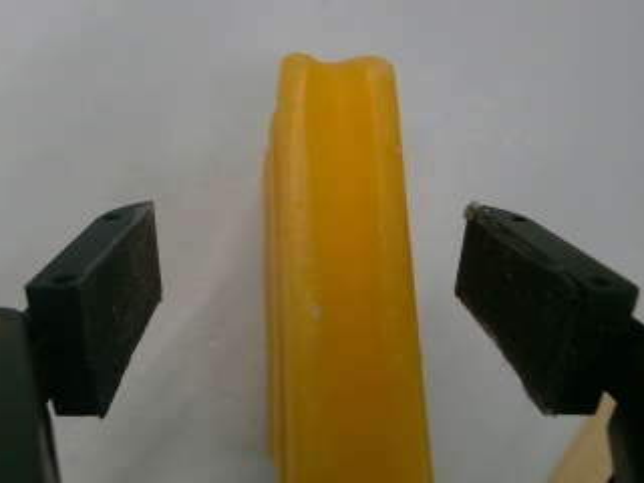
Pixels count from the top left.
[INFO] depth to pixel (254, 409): 15.0 cm
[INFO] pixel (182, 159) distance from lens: 16.5 cm
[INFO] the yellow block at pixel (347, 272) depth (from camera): 9.7 cm
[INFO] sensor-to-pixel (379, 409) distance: 9.2 cm
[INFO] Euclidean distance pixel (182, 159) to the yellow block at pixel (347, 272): 9.8 cm
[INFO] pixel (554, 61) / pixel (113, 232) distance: 20.3 cm
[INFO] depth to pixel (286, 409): 9.4 cm
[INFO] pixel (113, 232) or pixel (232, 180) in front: Pixel (113, 232)
